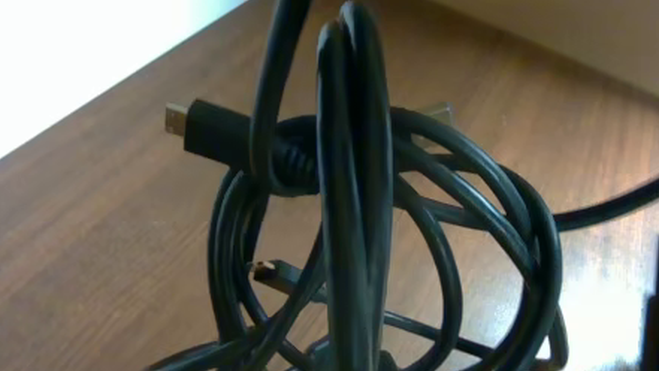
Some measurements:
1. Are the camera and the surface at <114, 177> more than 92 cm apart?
Nope
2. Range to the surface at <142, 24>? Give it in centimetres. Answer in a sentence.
Seen from the camera, the surface at <142, 24> lies at a depth of 68.1 cm.
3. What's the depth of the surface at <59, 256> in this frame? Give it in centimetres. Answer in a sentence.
The distance from the camera to the surface at <59, 256> comes out to 50.3 cm.
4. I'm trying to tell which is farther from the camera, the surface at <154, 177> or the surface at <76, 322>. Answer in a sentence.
Between the surface at <154, 177> and the surface at <76, 322>, the one lying at greater depth is the surface at <154, 177>.
